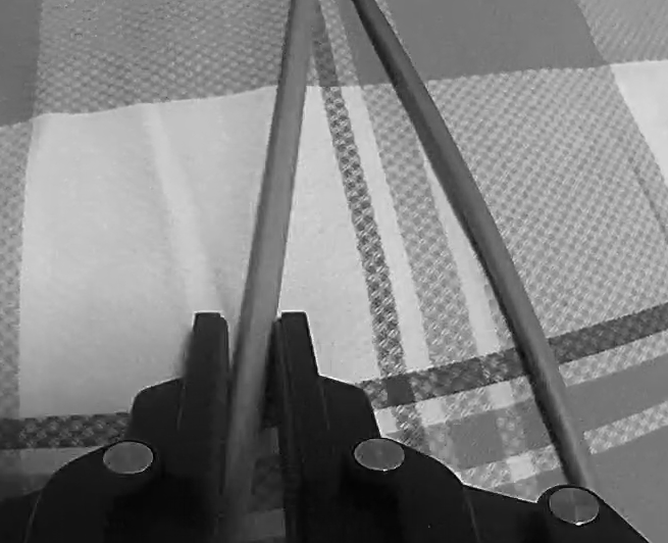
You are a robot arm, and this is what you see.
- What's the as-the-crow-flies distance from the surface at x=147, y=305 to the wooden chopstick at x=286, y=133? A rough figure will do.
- About 53 mm.
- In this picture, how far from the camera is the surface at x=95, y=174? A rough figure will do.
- About 137 mm from the camera.
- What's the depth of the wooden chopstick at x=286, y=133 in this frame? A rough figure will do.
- 147 mm.
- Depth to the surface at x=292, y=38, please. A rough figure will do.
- 159 mm, roughly.
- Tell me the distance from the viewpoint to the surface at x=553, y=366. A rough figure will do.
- The surface at x=553, y=366 sits about 130 mm away.
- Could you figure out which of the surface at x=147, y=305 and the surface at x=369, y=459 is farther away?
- That would be the surface at x=147, y=305.
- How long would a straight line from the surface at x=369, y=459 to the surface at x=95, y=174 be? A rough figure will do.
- Roughly 94 mm.
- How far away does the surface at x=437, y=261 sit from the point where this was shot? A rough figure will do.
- The camera is 140 mm from the surface at x=437, y=261.
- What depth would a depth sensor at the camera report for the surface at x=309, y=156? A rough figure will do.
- Roughly 146 mm from the viewpoint.
